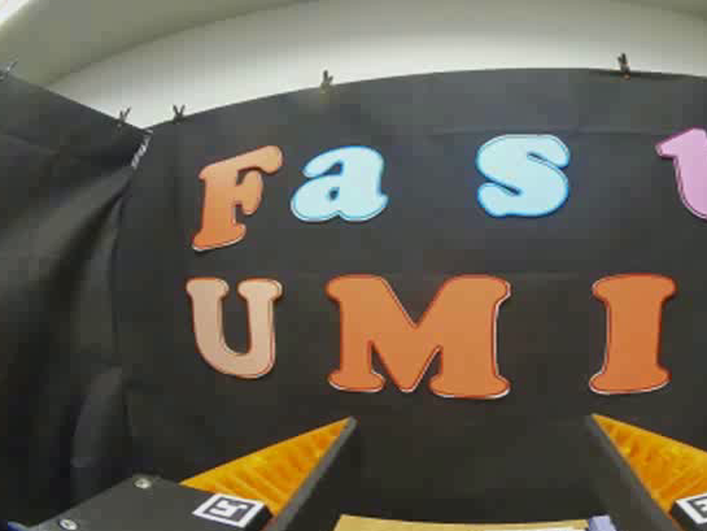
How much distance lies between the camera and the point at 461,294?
702mm

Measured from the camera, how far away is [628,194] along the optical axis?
59.2 cm

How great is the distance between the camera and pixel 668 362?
1.773 feet

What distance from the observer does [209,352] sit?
0.93m

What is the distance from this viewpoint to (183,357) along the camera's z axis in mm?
957

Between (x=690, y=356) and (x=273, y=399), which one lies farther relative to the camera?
(x=273, y=399)

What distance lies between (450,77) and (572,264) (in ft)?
1.57

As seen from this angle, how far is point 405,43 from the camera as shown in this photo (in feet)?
3.03

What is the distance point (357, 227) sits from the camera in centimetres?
79.4

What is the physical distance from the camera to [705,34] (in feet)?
2.09

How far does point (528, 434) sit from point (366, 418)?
0.990ft

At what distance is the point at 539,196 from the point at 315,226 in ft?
1.39

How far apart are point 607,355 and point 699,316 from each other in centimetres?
18.2

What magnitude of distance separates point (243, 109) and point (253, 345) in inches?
24.58

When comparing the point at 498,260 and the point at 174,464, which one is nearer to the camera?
the point at 498,260

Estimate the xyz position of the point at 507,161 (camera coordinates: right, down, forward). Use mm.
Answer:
(260, -212, 685)

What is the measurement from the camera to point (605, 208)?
0.61 m

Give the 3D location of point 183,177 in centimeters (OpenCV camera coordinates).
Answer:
(-45.0, -25.2, 101.6)

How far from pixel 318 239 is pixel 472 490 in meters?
0.62

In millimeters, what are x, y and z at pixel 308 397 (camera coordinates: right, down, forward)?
(-102, 297, 813)

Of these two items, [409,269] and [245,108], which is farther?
[245,108]
